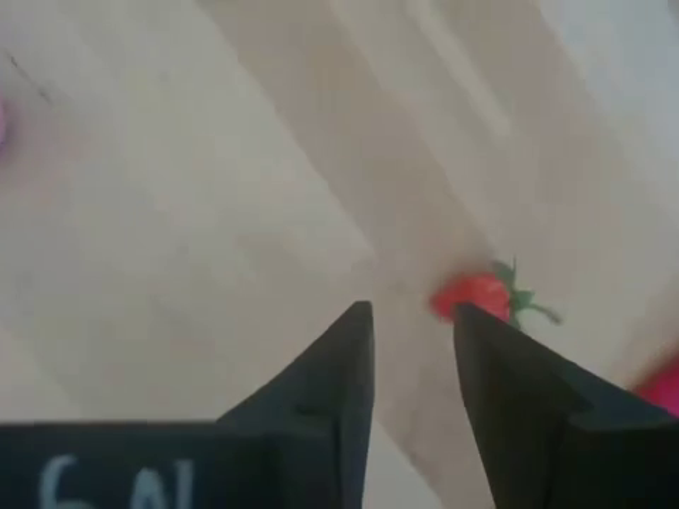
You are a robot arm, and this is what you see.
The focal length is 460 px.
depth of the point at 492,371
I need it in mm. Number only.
79
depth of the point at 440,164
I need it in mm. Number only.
208
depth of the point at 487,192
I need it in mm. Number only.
212
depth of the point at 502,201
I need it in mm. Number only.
213
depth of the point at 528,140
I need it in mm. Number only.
214
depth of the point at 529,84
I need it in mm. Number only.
213
